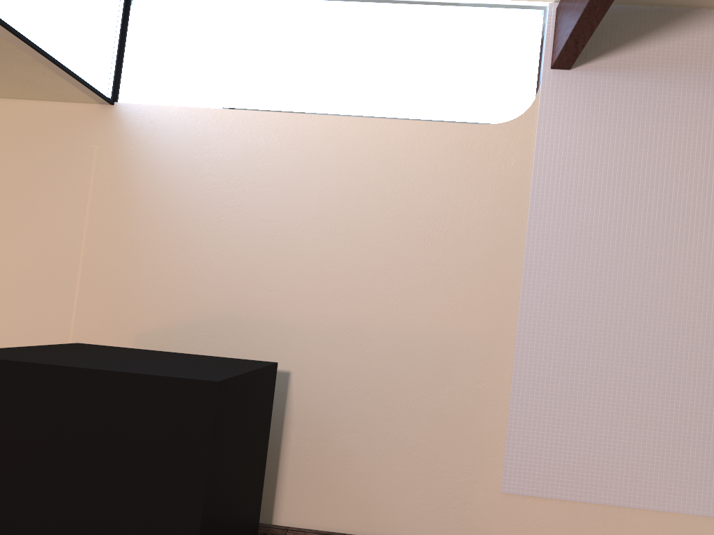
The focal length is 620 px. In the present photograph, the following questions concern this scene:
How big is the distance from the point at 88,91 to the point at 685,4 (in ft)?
9.10

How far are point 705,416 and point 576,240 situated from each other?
944mm

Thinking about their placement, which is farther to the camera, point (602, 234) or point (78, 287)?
point (78, 287)

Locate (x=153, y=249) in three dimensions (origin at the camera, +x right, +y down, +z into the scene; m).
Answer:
(-0.97, -0.20, 2.95)

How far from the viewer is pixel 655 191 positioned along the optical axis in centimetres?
277

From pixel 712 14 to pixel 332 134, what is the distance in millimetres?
1823

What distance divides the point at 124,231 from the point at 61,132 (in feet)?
1.99

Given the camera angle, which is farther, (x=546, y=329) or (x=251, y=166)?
(x=251, y=166)

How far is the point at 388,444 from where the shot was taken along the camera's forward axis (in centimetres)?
282

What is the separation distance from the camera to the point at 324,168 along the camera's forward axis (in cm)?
291

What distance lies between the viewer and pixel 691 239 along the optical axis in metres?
2.74

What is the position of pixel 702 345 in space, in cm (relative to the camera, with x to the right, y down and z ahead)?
(151, 23, 271)

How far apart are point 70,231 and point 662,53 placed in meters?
2.91

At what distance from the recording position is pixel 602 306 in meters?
2.75

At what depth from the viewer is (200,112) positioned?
9.83 ft

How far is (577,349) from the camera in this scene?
275cm

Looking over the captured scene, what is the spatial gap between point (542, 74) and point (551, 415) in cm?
157

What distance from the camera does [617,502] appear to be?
107 inches

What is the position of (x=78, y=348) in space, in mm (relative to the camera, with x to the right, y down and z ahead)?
(-1069, 217, 2370)

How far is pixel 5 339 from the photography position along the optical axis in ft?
9.81

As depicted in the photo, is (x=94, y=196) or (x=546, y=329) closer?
(x=546, y=329)
